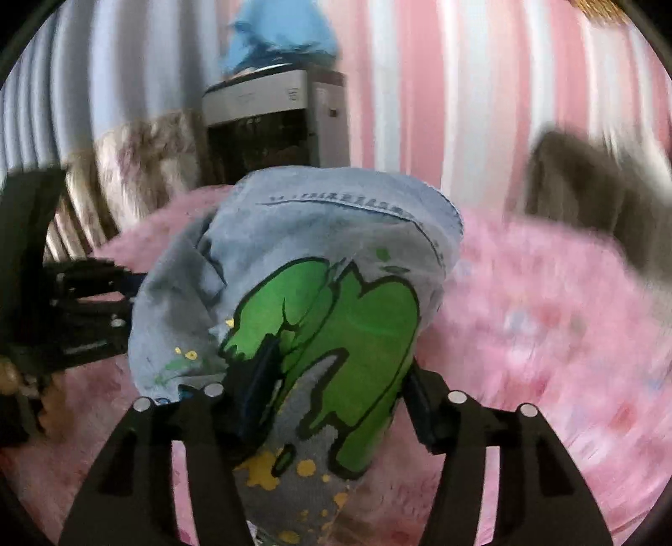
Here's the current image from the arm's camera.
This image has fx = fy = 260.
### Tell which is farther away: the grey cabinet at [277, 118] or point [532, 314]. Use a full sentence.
Between the grey cabinet at [277, 118] and point [532, 314], the greater distance from the camera belongs to the grey cabinet at [277, 118].

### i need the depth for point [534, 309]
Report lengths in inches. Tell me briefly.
The distance between the lens and point [534, 309] is 7.9 inches.

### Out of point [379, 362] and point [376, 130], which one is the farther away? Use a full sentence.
Between point [379, 362] and point [376, 130], the object deeper in the scene is point [376, 130].

